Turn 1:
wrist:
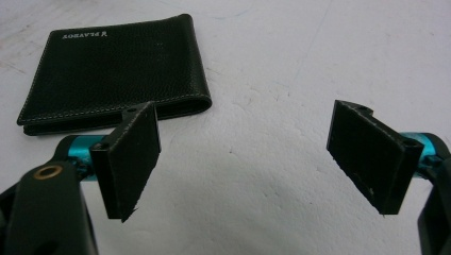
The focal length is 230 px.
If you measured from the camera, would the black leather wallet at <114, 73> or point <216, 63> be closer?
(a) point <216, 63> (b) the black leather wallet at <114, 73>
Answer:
b
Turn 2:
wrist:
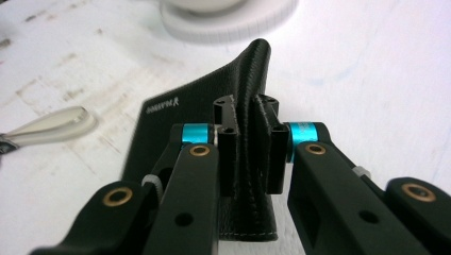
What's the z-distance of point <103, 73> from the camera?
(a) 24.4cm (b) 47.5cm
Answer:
a
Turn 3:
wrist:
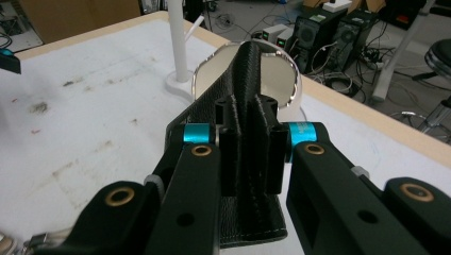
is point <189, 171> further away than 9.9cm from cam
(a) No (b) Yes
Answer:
a
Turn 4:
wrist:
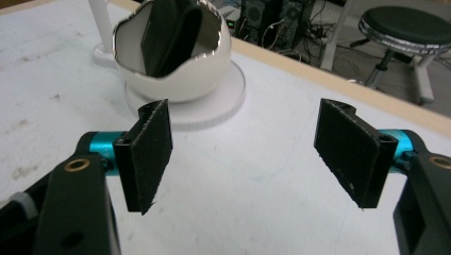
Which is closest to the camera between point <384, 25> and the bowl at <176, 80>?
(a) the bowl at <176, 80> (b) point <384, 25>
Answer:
a
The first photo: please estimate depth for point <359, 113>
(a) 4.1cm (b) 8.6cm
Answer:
b
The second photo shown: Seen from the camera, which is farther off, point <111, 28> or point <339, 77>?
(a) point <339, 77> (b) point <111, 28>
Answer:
b
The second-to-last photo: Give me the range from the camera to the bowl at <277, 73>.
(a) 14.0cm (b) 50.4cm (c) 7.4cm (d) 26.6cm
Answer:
d
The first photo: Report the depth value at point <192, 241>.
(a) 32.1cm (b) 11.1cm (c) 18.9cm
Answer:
b
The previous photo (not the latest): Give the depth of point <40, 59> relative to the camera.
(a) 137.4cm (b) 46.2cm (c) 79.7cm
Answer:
b
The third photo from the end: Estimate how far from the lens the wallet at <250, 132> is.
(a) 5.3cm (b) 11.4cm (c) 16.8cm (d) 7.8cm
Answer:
b
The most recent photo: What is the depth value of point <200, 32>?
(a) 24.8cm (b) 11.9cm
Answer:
a
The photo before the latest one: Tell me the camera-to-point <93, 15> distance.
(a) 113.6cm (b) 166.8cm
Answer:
b
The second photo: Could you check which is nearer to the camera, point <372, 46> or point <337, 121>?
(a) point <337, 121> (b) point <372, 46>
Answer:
a
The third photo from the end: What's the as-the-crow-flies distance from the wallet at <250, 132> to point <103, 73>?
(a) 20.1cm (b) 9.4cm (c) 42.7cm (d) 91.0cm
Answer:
a
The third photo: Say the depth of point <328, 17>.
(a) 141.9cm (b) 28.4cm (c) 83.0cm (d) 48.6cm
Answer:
a
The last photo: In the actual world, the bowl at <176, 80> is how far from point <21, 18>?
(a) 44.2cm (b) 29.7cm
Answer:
a
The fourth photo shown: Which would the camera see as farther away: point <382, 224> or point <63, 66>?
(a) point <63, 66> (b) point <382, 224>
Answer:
a
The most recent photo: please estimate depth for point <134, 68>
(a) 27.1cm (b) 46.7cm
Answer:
a
